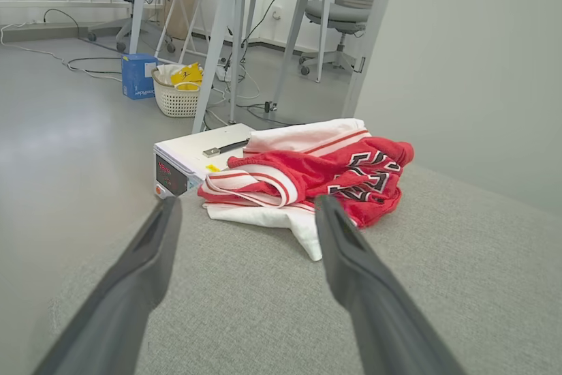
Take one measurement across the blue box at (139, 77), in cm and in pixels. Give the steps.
Physical size ≈ 20.5 cm
Endpoints: (139, 54), (139, 98)
Size in the image = 98 - 54 = 44 px
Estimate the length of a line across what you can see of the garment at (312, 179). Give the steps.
Physical size ≈ 17.9 cm
Endpoints: (244, 151), (389, 211)
Size in the image = √((389 - 244)² + (211 - 151)²) = 157 px
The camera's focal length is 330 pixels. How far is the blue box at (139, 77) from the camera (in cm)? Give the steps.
Depth = focal length × physical size / size in the image = 330 × 20.5 / 44 = 153.8 cm
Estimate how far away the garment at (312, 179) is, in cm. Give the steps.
Depth = focal length × physical size / size in the image = 330 × 17.9 / 157 = 37.6 cm
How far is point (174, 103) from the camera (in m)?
1.478
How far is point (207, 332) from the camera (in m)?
0.244
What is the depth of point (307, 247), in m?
0.296
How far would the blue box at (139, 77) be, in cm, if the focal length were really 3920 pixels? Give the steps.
Depth = focal length × physical size / size in the image = 3920 × 20.5 / 44 = 1826.4 cm
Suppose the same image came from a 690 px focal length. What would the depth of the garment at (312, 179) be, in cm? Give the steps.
Depth = focal length × physical size / size in the image = 690 × 17.9 / 157 = 78.7 cm
